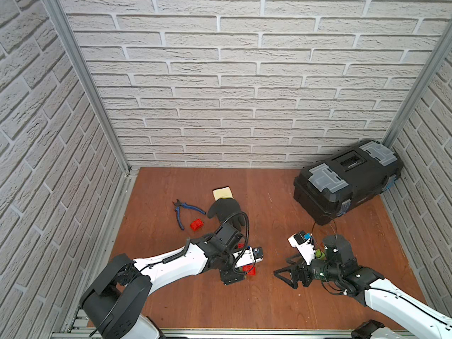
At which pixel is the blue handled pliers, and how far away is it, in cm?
(178, 205), 107.5 cm
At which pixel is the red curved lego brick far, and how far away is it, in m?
(197, 224), 1.018 m
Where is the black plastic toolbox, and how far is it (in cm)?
(328, 188), 92.7 cm
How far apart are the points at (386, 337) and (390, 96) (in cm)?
84.0
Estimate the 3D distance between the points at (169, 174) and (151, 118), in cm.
26.5
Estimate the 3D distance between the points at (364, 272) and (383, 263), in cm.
38.8
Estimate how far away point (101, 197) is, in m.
1.051
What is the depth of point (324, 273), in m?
0.700
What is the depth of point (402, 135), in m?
1.056
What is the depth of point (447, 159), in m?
0.825
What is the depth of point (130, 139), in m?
1.145
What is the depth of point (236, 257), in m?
0.769
